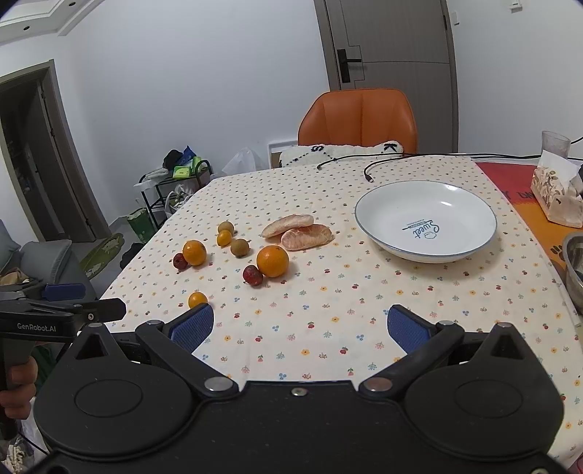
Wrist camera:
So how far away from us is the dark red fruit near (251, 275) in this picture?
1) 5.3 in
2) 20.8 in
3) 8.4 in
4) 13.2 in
4) 13.2 in
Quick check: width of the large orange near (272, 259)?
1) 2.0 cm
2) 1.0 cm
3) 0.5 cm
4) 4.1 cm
4) 4.1 cm
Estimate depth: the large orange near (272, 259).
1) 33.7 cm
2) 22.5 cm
1) 33.7 cm
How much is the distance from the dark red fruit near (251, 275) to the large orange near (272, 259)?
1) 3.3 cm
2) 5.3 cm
1) 3.3 cm
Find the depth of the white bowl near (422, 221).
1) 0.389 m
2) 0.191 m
1) 0.389 m
